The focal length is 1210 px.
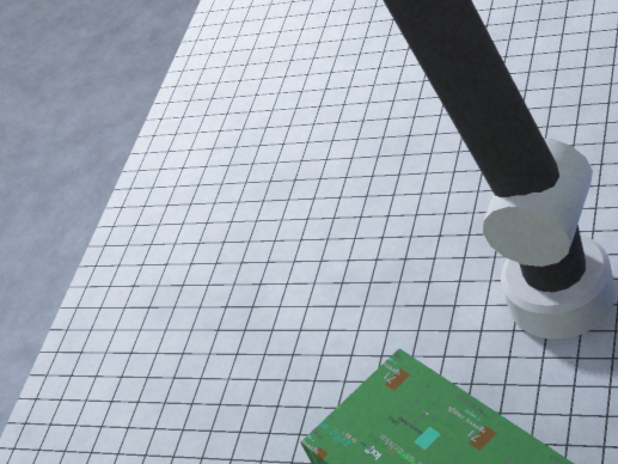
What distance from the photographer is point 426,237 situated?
3.047ft

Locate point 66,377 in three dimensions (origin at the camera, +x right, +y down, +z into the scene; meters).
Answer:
(-0.190, 0.114, 0.942)

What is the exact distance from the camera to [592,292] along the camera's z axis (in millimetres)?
802

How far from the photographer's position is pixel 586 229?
88.6cm

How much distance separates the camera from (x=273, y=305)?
0.928 m

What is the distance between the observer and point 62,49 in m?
2.799

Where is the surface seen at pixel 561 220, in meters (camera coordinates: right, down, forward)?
(0.153, -0.007, 0.745)

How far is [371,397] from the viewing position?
78.6 cm

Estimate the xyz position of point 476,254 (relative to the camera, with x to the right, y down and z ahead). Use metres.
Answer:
(0.124, 0.016, 0.901)

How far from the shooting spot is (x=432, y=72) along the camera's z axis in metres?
0.700

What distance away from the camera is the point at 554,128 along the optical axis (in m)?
0.968

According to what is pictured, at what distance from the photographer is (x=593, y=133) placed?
0.951 metres
